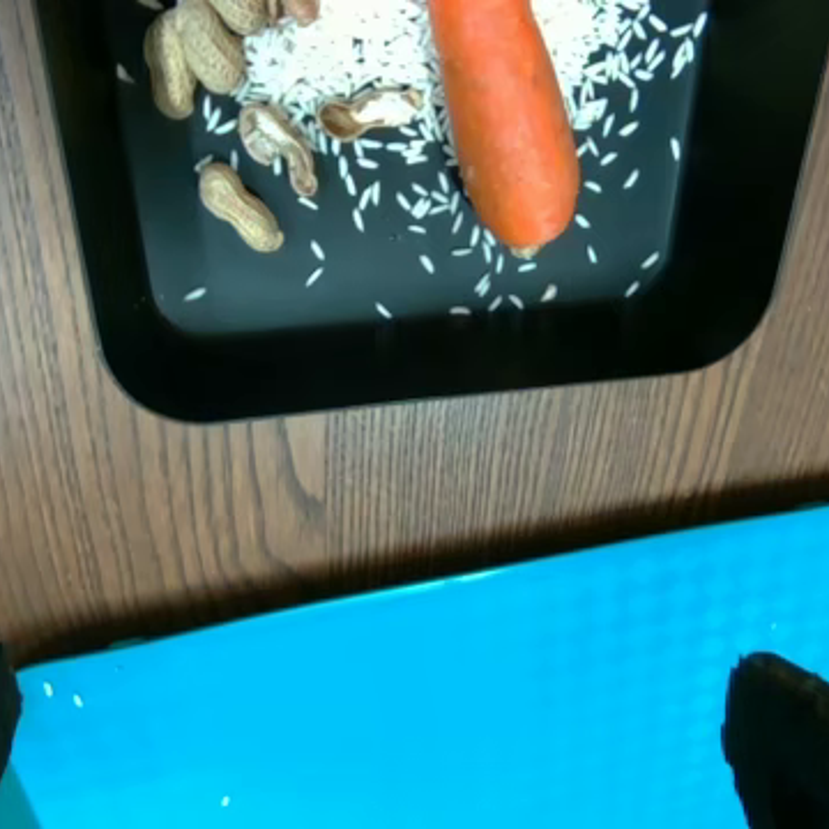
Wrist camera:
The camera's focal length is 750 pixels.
The Euclidean distance from the gripper fingertips to the carrot is 148 millimeters.
In the pointing direction, the distance still to close between the jaws and the black tray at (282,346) is 145 millimeters.
The left-right offset of the black tray with respect to the end effector is 28 millimeters to the left.
